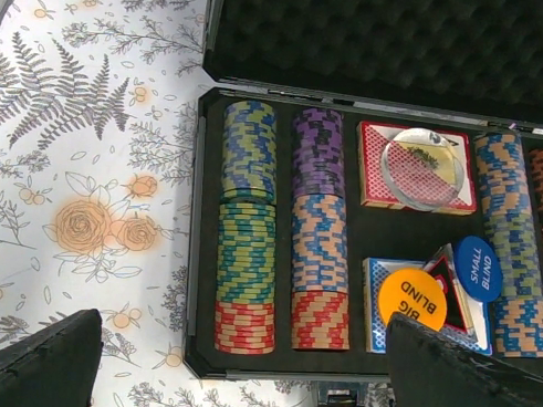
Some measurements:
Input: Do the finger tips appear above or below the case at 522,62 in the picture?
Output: below
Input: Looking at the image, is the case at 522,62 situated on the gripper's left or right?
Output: right
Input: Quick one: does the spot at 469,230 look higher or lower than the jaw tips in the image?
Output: higher
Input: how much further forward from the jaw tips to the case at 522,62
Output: 26.7 centimetres
